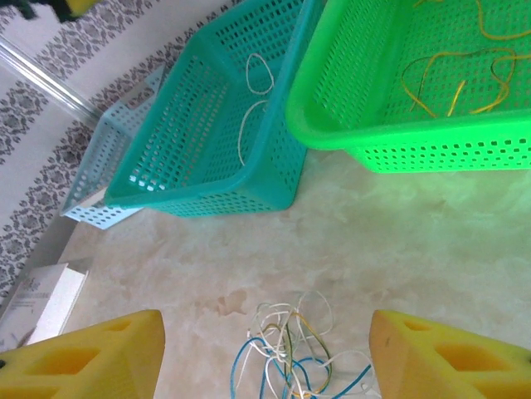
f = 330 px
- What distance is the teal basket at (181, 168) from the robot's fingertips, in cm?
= 42.9
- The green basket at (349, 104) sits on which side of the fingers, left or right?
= right
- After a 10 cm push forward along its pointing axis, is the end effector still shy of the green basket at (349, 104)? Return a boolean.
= True
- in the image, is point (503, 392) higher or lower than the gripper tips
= Lower
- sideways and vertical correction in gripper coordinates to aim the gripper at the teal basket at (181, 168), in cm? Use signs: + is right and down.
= (-12.6, 9.5)
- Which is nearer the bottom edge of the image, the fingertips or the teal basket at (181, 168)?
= The fingertips
